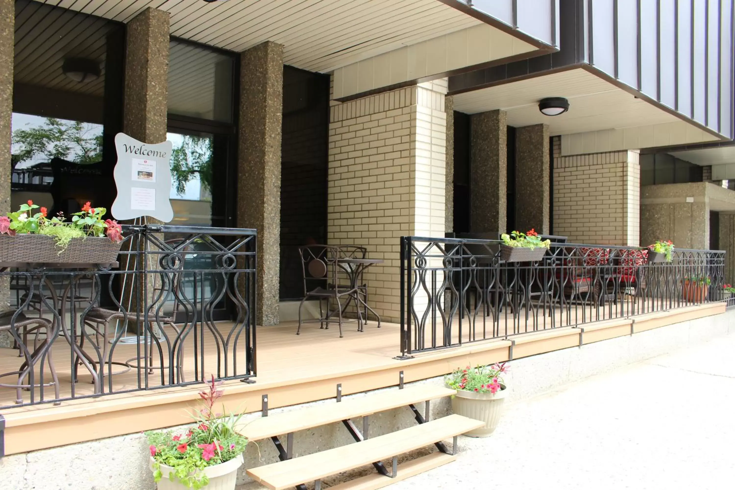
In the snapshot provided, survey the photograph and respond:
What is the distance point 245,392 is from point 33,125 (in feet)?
10.7

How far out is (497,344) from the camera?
4934 mm

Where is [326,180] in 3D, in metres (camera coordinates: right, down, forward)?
(-0.51, -0.80, 7.14)

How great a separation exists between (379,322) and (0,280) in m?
3.42

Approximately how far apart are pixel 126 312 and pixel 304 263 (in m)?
3.39

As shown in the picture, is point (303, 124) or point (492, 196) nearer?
point (303, 124)

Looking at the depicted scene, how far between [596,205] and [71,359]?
910 centimetres

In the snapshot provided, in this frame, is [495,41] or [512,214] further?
[512,214]

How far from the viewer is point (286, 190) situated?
662 centimetres

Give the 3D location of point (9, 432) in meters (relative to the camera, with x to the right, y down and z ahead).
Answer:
(-1.54, 0.81, 2.47)

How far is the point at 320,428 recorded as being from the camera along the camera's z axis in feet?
11.9

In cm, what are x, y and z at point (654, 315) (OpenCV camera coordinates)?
(377, 93, 751)

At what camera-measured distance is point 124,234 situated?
4.08 m

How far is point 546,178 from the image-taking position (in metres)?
9.31

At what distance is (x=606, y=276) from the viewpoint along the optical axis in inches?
261

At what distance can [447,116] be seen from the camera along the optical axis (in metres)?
7.29

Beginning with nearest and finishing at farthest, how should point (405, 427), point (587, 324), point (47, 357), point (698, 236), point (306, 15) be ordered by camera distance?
point (47, 357), point (405, 427), point (306, 15), point (587, 324), point (698, 236)

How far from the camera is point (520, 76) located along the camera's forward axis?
20.7 ft

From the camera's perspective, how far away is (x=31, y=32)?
483 cm

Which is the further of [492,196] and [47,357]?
[492,196]

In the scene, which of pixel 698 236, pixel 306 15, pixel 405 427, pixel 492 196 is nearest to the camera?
pixel 405 427

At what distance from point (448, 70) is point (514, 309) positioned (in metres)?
2.44

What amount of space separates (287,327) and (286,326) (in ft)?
0.28
